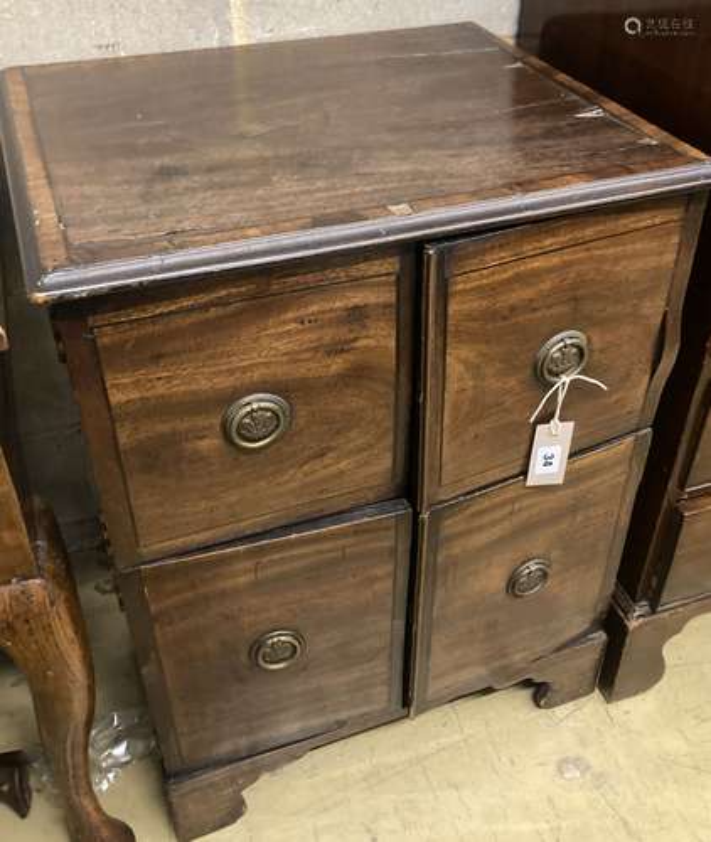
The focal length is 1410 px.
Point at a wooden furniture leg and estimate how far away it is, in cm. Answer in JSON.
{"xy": [561, 672], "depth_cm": 152.1}
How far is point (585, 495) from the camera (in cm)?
132.9
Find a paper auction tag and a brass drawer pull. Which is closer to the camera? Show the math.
Paper auction tag: pixel (550, 453), depth ≈ 126.0 cm
Brass drawer pull: pixel (256, 420), depth ≈ 111.7 cm
Comparison: 111.7 < 126.0
Answer: brass drawer pull
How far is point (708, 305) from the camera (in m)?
1.269
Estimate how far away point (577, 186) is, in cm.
110.0
